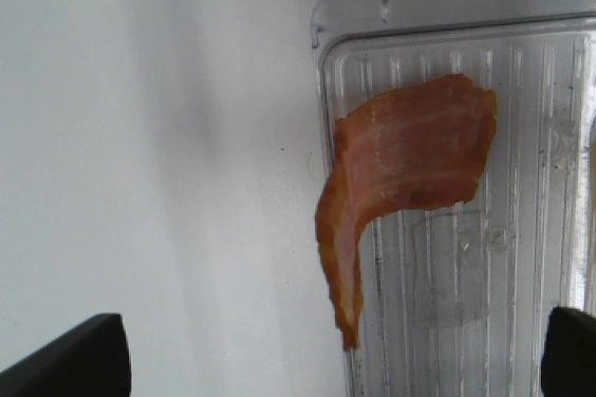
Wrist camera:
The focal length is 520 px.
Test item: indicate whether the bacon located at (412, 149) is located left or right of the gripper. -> Right, judging by the image.
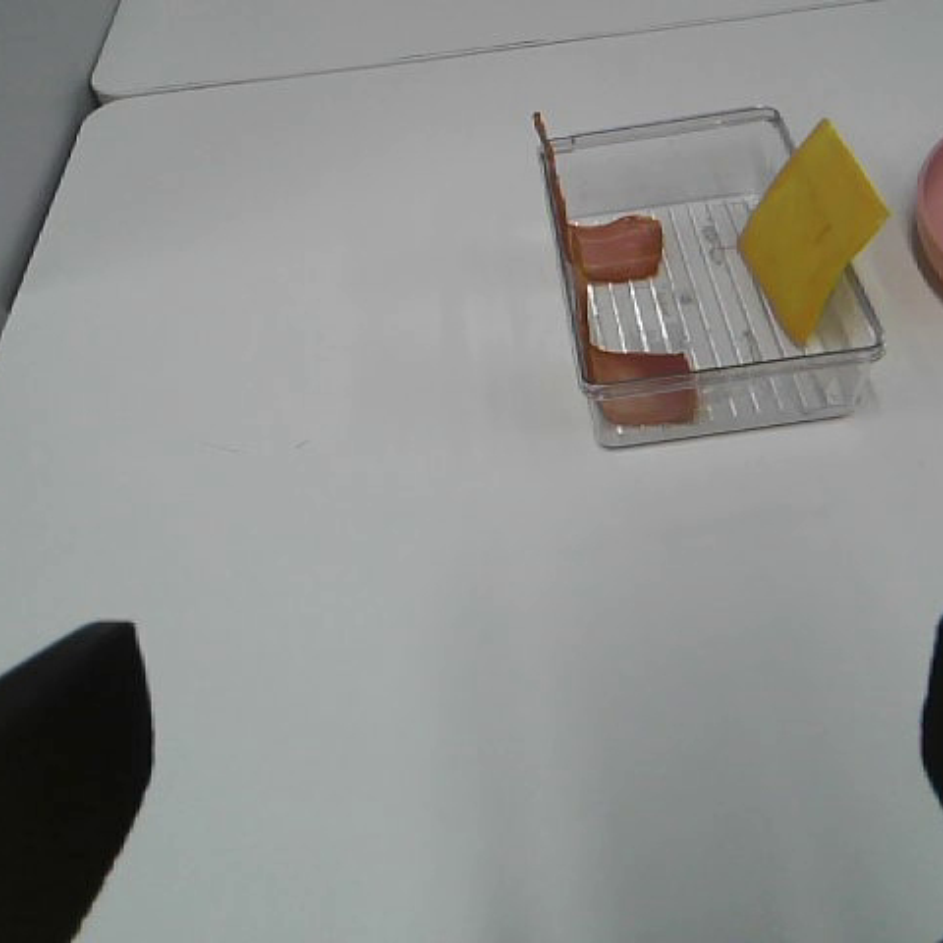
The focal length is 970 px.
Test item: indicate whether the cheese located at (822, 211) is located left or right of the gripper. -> Right, judging by the image.
